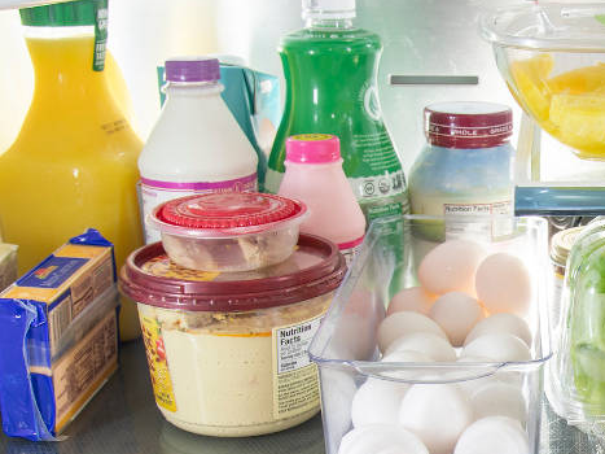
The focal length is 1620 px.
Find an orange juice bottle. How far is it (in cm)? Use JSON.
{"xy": [70, 147], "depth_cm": 118.3}
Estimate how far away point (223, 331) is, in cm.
103.3
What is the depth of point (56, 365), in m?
1.064
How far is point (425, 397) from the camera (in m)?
0.964
